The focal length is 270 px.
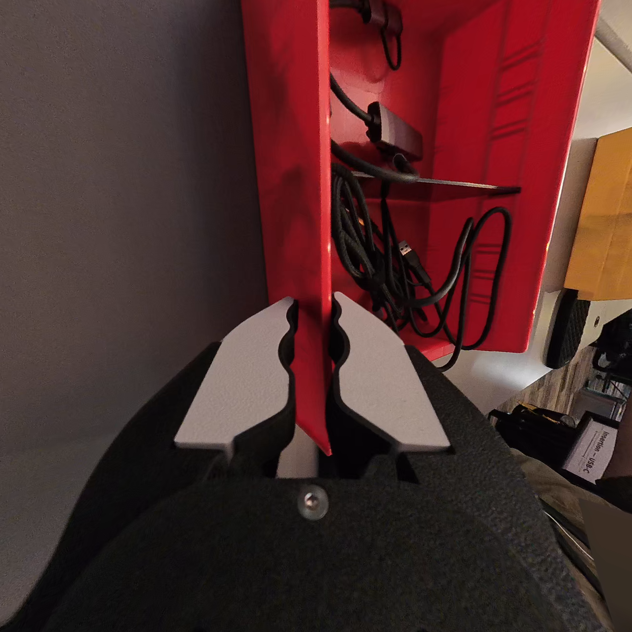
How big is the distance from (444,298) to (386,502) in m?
0.258

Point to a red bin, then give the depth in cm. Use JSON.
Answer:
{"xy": [290, 171], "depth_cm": 12.5}

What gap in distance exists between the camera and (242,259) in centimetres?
19.0

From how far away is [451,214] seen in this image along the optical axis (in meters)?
0.259

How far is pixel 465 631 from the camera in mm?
36

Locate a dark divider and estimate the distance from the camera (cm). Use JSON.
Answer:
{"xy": [444, 184], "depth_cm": 18.0}

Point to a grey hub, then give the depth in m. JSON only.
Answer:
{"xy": [398, 135], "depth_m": 0.193}

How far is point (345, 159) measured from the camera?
140 millimetres

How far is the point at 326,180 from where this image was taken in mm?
105

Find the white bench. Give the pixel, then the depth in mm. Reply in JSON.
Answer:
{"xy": [496, 369], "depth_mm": 459}

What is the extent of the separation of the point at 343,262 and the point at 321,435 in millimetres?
100

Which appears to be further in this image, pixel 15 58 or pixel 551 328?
pixel 551 328

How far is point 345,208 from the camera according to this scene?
16.0cm

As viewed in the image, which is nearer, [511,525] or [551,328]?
[511,525]

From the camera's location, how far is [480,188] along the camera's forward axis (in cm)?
19.5

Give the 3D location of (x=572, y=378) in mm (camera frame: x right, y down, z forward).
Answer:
(3178, 773, 3284)

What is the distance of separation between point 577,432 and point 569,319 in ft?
1.822

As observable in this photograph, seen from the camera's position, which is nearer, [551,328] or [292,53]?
[292,53]

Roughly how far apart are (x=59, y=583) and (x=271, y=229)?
0.153 meters

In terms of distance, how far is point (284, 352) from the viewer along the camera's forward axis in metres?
0.095

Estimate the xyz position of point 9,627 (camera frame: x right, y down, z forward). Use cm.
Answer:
(-4.5, 4.5, 3.9)
